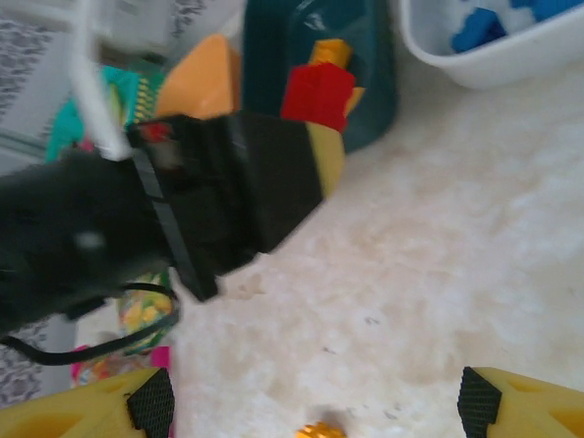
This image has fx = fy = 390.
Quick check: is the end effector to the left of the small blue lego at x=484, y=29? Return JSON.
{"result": true}
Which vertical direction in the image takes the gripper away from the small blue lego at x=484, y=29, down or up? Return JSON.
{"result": "down"}
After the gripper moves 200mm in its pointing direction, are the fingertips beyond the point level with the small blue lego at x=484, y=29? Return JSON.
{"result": false}
